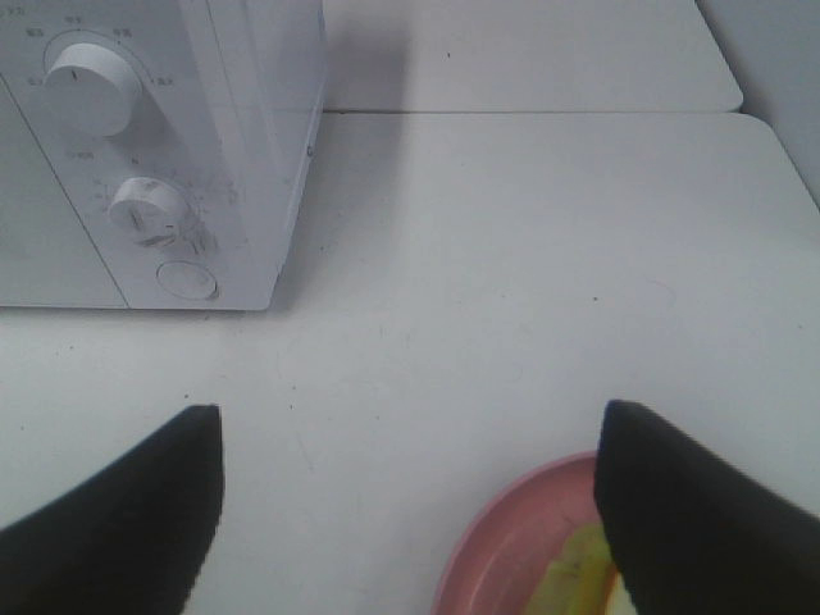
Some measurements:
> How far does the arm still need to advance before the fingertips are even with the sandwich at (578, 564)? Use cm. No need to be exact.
13cm
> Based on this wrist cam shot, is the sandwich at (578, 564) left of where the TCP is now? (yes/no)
no
